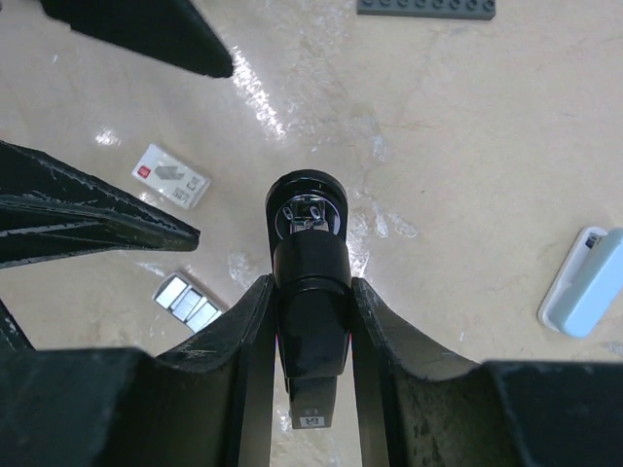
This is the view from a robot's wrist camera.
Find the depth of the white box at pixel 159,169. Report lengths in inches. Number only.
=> 12.3
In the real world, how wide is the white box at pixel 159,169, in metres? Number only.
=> 0.030
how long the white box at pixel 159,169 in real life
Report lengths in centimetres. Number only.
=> 5.5
